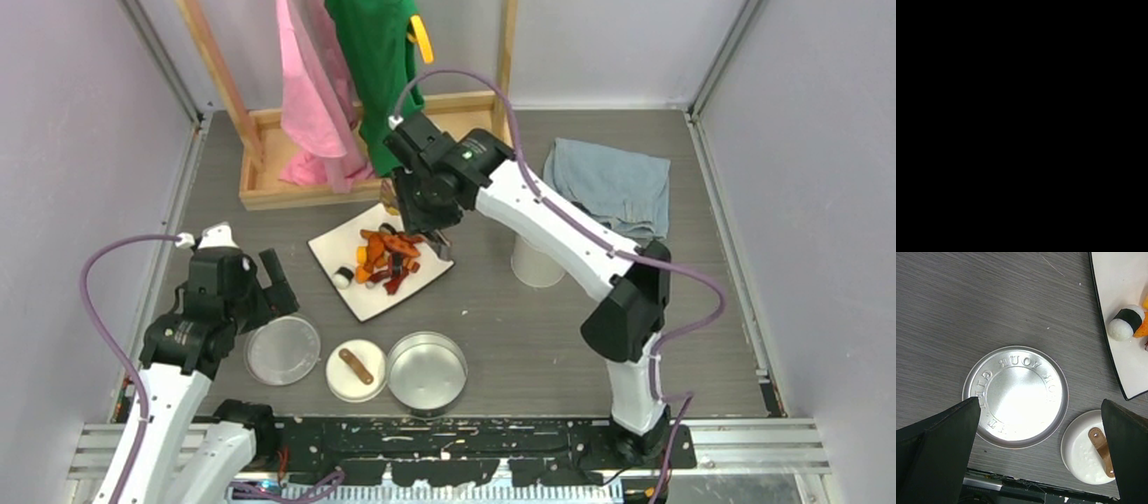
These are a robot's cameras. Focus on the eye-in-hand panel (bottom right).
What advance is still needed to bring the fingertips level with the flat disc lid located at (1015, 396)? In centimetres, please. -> approximately 7.8 cm
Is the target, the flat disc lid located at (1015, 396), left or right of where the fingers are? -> left
